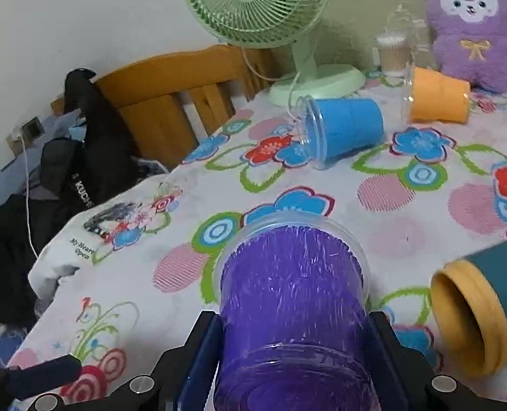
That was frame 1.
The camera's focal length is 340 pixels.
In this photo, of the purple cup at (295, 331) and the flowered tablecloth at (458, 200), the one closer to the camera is the purple cup.
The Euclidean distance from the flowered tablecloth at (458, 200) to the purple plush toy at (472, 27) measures 31.3 centimeters.
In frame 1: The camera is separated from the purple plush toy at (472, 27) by 35.9 centimeters.
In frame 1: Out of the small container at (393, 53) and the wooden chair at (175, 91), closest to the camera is the small container.
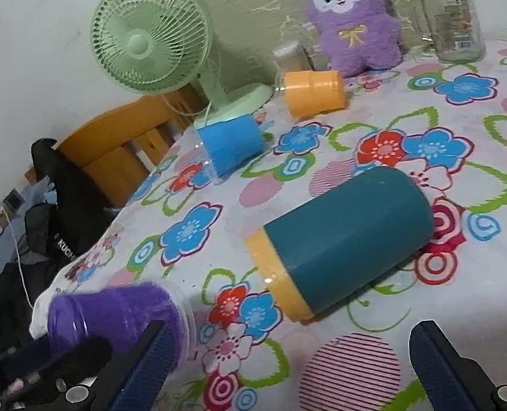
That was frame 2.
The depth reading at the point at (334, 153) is 35.1 centimeters.
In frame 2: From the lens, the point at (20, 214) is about 118.1 centimeters away.
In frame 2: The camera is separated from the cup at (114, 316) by 17.4 centimeters.
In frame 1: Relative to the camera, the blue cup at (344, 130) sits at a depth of 32.5 centimeters.
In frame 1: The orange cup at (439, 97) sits 33.0 centimeters from the camera.
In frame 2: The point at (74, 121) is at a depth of 95.8 centimeters.
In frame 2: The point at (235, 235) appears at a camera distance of 32.4 centimeters.
